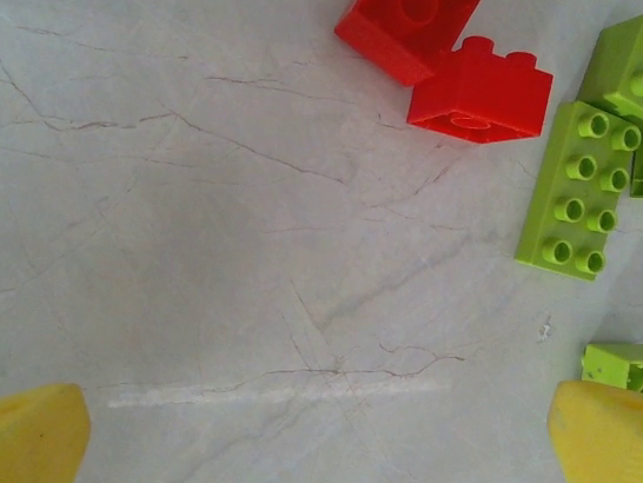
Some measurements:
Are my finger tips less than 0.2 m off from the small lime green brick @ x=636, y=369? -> Yes.
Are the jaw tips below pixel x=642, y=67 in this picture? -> Yes.
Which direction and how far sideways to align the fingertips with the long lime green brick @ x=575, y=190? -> Right: 0.098 m.
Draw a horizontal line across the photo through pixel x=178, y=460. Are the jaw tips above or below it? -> Above.
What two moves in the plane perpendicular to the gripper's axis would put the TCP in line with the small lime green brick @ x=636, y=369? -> Right: 0.125 m, down: 0.053 m.
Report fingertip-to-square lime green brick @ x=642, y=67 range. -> 0.163 m.
